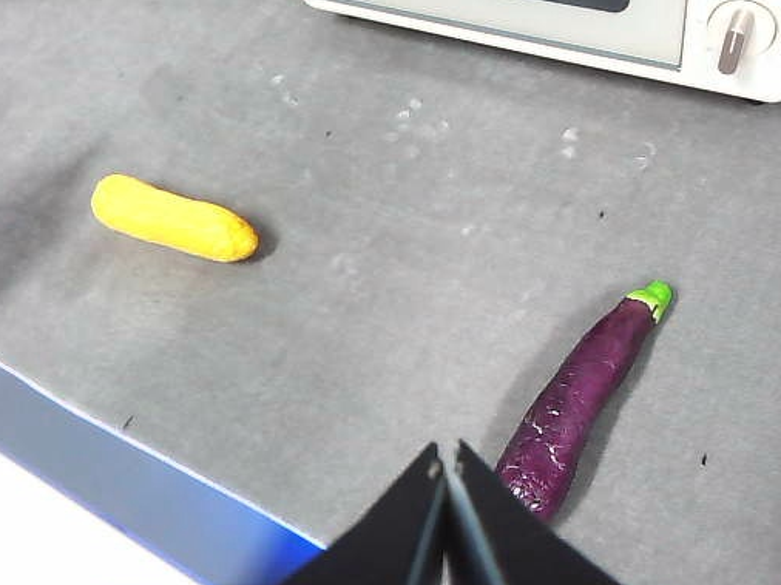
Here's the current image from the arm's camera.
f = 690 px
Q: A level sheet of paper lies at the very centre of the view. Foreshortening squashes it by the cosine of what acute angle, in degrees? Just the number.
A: 33
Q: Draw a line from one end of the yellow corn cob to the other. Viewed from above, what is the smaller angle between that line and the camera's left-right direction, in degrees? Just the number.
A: 27
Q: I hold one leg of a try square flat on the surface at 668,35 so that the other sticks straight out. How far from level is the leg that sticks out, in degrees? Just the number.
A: 1
